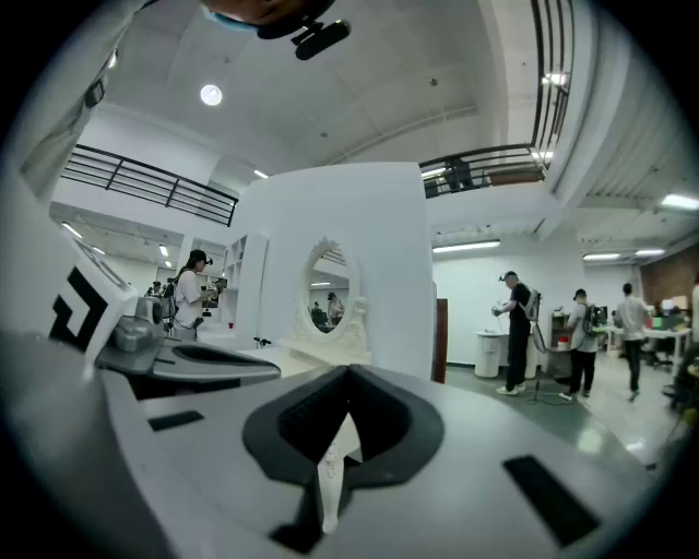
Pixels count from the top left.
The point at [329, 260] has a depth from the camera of 1.1 m.
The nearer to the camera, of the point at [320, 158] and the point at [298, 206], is the point at [298, 206].
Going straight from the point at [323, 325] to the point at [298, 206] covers 1.2 m.
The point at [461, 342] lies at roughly 2.5 m from the camera.
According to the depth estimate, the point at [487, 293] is 2.4 m from the camera.
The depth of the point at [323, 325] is 1.1 m.
